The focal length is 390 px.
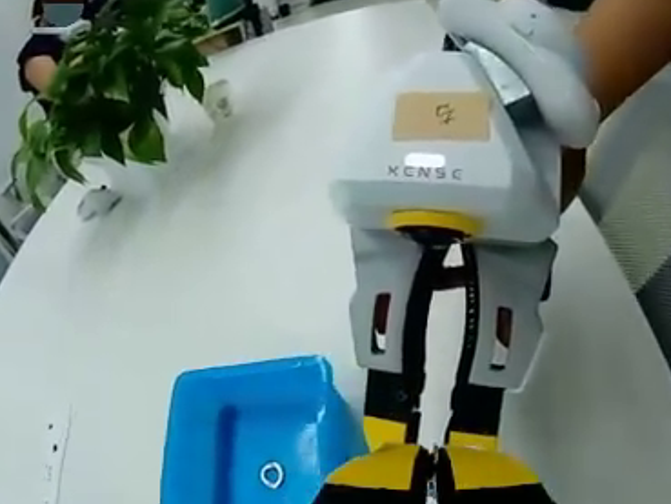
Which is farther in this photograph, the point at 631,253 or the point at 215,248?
the point at 215,248

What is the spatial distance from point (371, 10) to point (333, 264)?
1.39 m

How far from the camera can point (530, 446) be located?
19.2 cm

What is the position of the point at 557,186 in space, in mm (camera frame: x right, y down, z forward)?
(69, -22, 106)

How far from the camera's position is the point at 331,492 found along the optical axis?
76 mm

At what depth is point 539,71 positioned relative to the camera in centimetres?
8.3

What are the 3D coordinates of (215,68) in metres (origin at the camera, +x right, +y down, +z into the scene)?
(-0.475, -0.665, 1.258)

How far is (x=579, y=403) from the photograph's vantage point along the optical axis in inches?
7.78

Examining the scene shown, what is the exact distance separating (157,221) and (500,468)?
0.56 meters

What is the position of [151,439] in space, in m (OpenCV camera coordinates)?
(-0.172, 0.156, 0.282)

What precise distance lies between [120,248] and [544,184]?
1.901 ft

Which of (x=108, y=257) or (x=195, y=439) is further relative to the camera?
(x=108, y=257)

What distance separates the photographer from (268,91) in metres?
0.80

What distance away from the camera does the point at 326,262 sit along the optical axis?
36.1 cm

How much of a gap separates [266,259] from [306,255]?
1.80 inches

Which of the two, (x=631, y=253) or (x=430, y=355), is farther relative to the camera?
(x=631, y=253)

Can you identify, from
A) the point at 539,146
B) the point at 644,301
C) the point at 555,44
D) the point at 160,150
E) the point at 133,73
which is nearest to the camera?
the point at 555,44

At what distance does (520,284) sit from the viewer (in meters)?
0.14

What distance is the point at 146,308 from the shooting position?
40.3 centimetres

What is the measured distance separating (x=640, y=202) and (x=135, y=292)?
0.57 m

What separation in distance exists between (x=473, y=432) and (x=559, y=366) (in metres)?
0.12

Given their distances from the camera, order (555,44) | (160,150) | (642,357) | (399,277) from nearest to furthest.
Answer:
(555,44)
(399,277)
(642,357)
(160,150)

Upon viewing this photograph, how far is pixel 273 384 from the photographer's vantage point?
245 millimetres
